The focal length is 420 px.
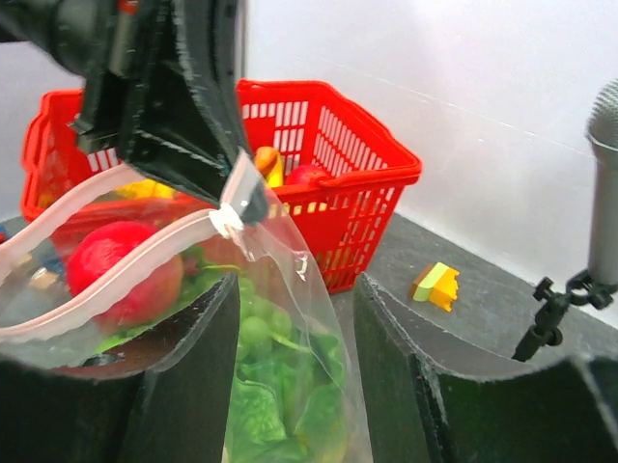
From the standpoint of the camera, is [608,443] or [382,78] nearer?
[608,443]

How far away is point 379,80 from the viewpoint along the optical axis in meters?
0.815

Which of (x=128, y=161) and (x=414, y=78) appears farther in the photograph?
(x=414, y=78)

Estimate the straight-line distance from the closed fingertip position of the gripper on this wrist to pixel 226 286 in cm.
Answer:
3.1

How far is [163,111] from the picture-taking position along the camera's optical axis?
219 millimetres

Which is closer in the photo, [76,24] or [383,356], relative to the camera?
[383,356]

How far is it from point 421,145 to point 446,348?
0.774 meters

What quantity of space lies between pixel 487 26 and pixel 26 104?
2.584 ft

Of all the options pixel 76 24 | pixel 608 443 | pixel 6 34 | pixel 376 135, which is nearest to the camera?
pixel 608 443

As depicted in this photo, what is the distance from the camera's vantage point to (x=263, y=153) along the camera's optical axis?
0.699 m

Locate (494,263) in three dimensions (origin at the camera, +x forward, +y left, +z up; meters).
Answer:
(0.777, -0.344, -0.060)

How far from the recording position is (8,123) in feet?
2.339

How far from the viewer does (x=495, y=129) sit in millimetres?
708

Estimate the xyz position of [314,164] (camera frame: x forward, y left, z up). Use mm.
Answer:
(779, -9, 125)

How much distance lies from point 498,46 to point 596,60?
136 mm

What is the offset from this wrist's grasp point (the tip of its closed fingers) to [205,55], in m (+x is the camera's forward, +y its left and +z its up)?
(0.052, 0.046, 0.103)

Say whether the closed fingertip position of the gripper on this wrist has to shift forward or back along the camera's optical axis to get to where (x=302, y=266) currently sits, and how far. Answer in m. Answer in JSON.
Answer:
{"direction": "forward", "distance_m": 0.084}

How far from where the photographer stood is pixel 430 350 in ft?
0.261

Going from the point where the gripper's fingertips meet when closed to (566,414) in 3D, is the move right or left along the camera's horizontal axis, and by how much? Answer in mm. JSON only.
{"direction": "right", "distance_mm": 26}

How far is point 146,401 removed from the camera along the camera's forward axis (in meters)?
0.056

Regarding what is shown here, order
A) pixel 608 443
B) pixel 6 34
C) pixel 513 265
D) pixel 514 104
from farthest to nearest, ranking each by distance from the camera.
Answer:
pixel 513 265 > pixel 514 104 > pixel 6 34 > pixel 608 443

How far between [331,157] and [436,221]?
0.890 ft

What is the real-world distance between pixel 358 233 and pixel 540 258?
1.246 ft

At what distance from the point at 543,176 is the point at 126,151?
67.2cm

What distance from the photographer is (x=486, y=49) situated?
0.672m

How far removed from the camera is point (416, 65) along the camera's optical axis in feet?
2.475

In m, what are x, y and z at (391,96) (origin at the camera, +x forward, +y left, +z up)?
(0.812, -0.160, 0.261)
